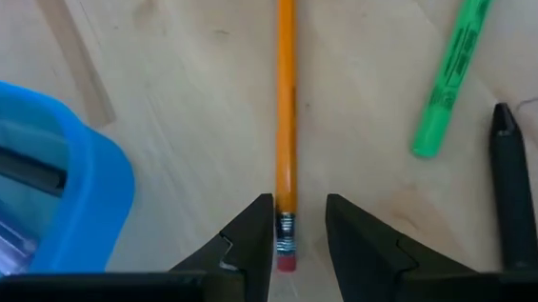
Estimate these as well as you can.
Horizontal move in the image needed to bring the orange pencil at (287, 34) to the black pen at (508, 147): right.
Sliding the orange pencil at (287, 34) over to the black pen at (508, 147) would move it in the image in this vertical direction: down.
